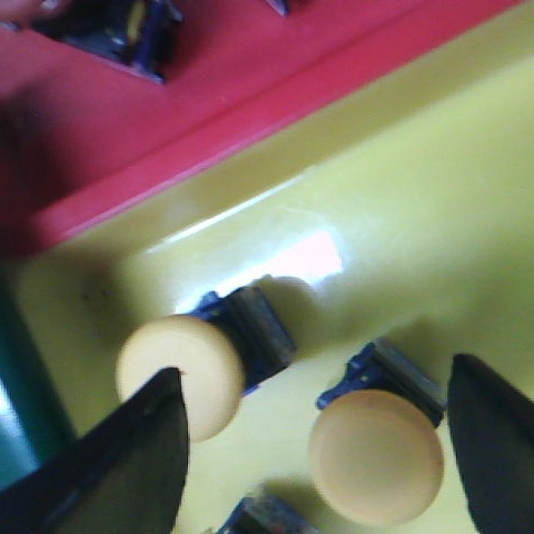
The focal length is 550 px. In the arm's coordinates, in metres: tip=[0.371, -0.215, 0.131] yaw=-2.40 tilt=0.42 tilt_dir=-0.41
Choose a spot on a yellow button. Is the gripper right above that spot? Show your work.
Yellow button: pixel (375, 451)
Spot straight below the gripper: (366, 346)
Offset right in the image ≈ 0.007 m
Offset up in the image ≈ -0.020 m
Image right, in the arm's axes = (cos(yaw), sin(yaw)) = (cos(-2.40), sin(-2.40)) = (-0.737, -0.675)
Image up, in the arm's axes = (-sin(yaw), cos(yaw)) = (0.675, -0.737)
Move = offset right × image right + offset up × image up = 0.007 × (-0.737, -0.675) + (-0.020) × (0.675, -0.737) = (-0.019, 0.010) m
New position = tip + move = (0.371, -0.215) + (-0.019, 0.010) = (0.352, -0.205) m
Distance to move = √((-0.019)² + 0.010²) = 0.021 m
Lined up (within 0.02 m)? 0.021 ≥ 0.02, so no
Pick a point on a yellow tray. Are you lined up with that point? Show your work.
Yellow tray: pixel (474, 206)
Spot straight below the gripper: (366, 346)
Offset right in the image ≈ 0.042 m
Offset up in the image ≈ 0.051 m
Image right, in the arm's axes = (cos(yaw), sin(yaw)) = (cos(-2.40), sin(-2.40)) = (-0.737, -0.675)
Image up, in the arm's axes = (-sin(yaw), cos(yaw)) = (0.675, -0.737)
Move = offset right × image right + offset up × image up = 0.042 × (-0.737, -0.675) + 0.051 × (0.675, -0.737) = (0.003, -0.066) m
New position = tip + move = (0.371, -0.215) + (0.003, -0.066) = (0.374, -0.281) m
Distance to move = √(0.003² + (-0.066)²) = 0.066 m
Lined up (within 0.02 m)? 0.066 ≥ 0.02, so no
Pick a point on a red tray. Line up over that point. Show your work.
Red tray: pixel (71, 139)
Spot straight below the gripper: (366, 346)
Offset right in the image ≈ -0.127 m
Offset up in the image ≈ 0.088 m
Image right, in the arm's axes = (cos(yaw), sin(yaw)) = (cos(-2.40), sin(-2.40)) = (-0.737, -0.675)
Image up, in the arm's axes = (-sin(yaw), cos(yaw)) = (0.675, -0.737)
Move = offset right × image right + offset up × image up = -0.127 × (-0.737, -0.675) + 0.088 × (0.675, -0.737) = (0.153, 0.021) m
New position = tip + move = (0.371, -0.215) + (0.153, 0.021) = (0.524, -0.194) m
Distance to move = √(0.153² + 0.021²) = 0.154 m
Lined up before moving (within 0.02 m)? 0.154 ≥ 0.02, so no
